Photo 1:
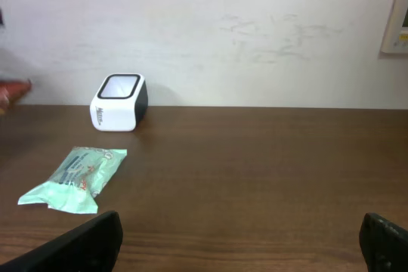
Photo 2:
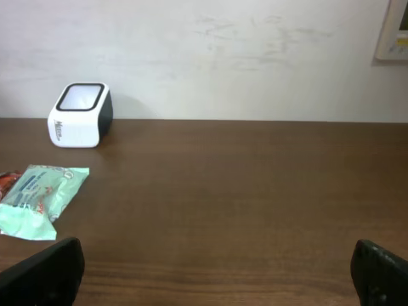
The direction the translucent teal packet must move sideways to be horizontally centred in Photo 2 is right.
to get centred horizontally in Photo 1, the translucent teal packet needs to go right.
